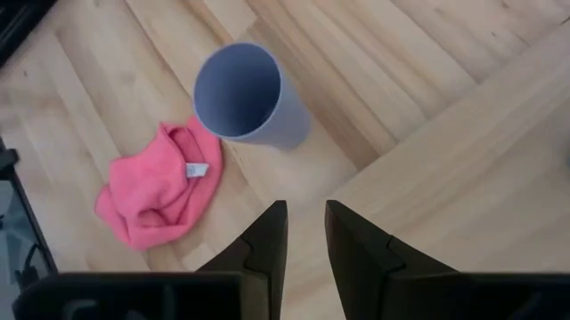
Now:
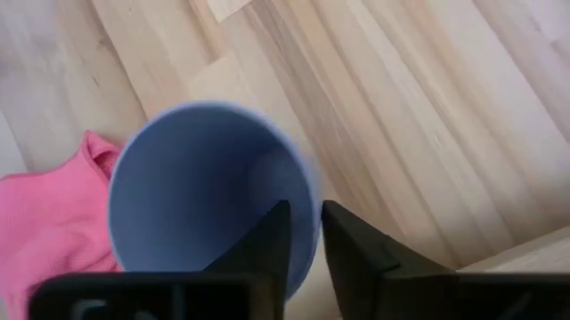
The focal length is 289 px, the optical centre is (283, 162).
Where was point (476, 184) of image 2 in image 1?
[410, 102]
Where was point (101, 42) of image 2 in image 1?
[163, 68]
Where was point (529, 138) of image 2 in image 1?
[436, 67]
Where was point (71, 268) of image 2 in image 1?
[161, 202]
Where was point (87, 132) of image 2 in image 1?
[161, 122]
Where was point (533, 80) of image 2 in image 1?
[431, 33]
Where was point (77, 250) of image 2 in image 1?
[163, 191]
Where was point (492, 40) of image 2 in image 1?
[402, 15]
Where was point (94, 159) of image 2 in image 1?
[168, 134]
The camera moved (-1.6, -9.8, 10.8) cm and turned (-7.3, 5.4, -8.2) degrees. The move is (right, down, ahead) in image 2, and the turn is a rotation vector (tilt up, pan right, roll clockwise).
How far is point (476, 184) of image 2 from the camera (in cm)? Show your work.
Same point in image 1: (410, 102)
Lens distortion: small
With the camera's turn undone = (410, 102) rotated by (7.3, -5.4, 8.2) degrees = (392, 83)
Parallax in y = 83 - 184 = -101 px
Pixels from centre = 83 - 162 = -79 px
Depth = (focal length · move down - pixels from centre · move ahead) / parallax = (289 · (-9.8) - (-79) · 10.8) / (-101) = (-2832.2 - (-853.2)) / (-101) = -1979 / (-101) = 19.6 cm
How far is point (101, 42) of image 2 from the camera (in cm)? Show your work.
Same point in image 1: (163, 68)
Lens distortion: small
With the camera's turn undone = (163, 68) rotated by (7.3, -5.4, 8.2) degrees = (141, 0)
Parallax in y = 0 - 42 = -42 px
Pixels from centre = 0 - 162 = -162 px
Depth = (focal length · move down - pixels from centre · move ahead) / parallax = (289 · (-9.8) - (-162) · 10.8) / (-42) = (-2832.2 - (-1749.6)) / (-42) = -1082.6 / (-42) = 25.8 cm
